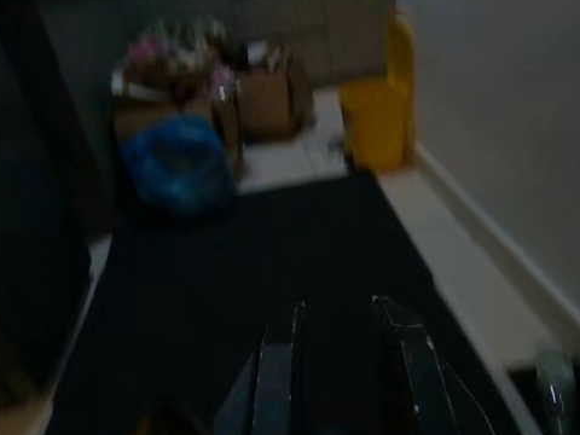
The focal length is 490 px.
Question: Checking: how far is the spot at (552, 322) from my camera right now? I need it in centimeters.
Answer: That's 98.3 centimeters.

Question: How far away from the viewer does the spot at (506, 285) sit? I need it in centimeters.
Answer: Estimated at 113.7 centimeters.

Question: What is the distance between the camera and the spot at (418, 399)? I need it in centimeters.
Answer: Close to 7.7 centimeters.

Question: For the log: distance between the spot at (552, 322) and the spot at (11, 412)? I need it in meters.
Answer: Around 1.131 meters.

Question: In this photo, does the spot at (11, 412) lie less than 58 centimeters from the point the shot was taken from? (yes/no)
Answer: No.

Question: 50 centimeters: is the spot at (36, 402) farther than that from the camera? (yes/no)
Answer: Yes.

